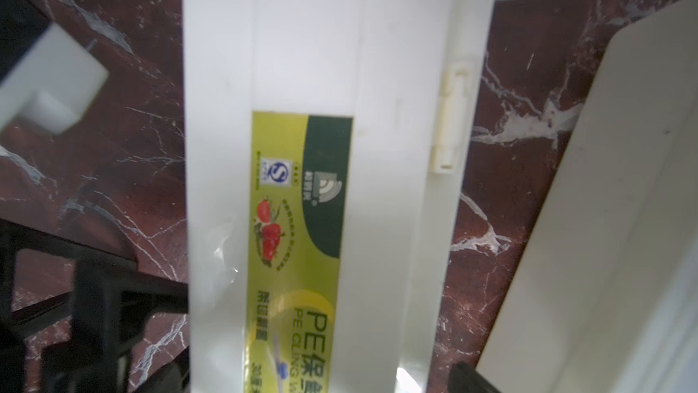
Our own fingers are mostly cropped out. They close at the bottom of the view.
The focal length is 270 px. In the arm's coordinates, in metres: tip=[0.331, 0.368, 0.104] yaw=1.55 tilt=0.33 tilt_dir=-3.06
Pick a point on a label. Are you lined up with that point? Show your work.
Label: pixel (299, 144)
Spot straight below the gripper: (314, 377)
Offset right in the image ≈ -0.004 m
Offset up in the image ≈ 0.072 m
Image right, in the arm's axes = (cos(yaw), sin(yaw)) = (cos(1.55), sin(1.55)) = (0.021, 1.000)
Image up, in the arm's axes = (-sin(yaw), cos(yaw)) = (-1.000, 0.021)
Move = offset right * image right + offset up * image up = -0.004 * (0.021, 1.000) + 0.072 * (-1.000, 0.021) = (-0.072, -0.002) m
Target = tip + move = (0.331, 0.368) + (-0.072, -0.002) = (0.259, 0.366) m
Distance to move = sqrt((-0.072)^2 + (-0.002)^2) = 0.072 m
Lined up (within 0.02 m)? 0.072 >= 0.02, so no
